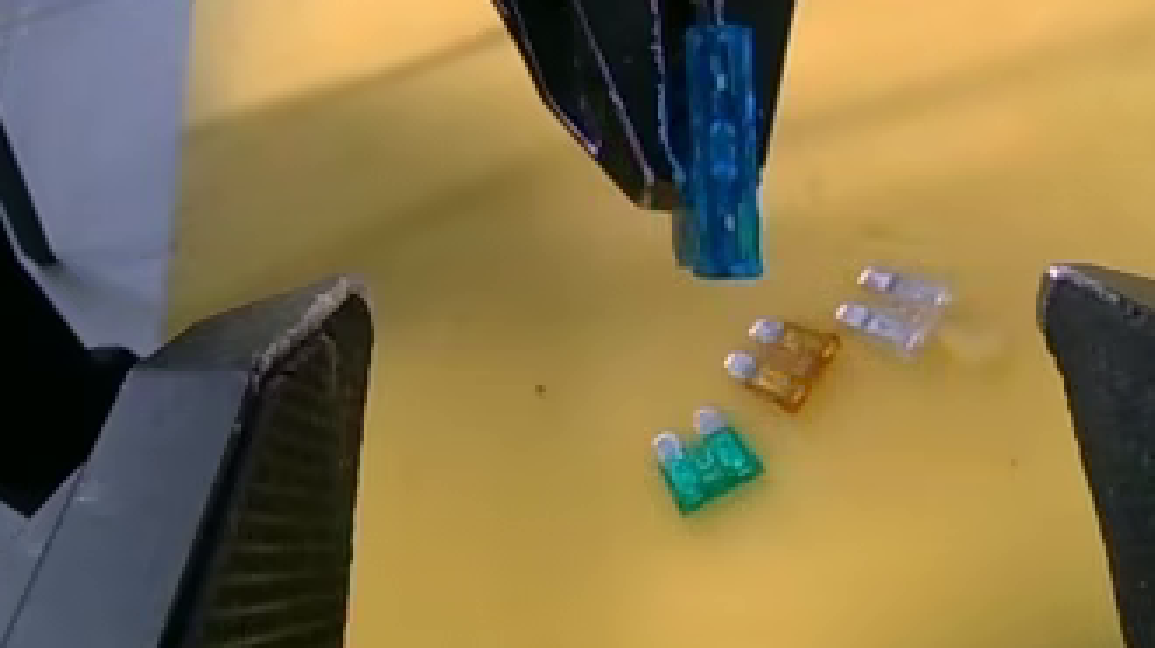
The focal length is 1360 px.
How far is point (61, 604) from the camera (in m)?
0.063
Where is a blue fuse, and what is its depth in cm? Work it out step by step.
Position in the image: (715, 222)
Edges: (719, 22), (719, 278)
Size in the image = 278 - 22 = 256 px
True size: about 1.9 cm
Depth = focal length * true size / size in the image = 1360 * 1.9 / 256 = 10.1 cm
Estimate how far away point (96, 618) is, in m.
0.063
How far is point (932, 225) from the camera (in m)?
0.283
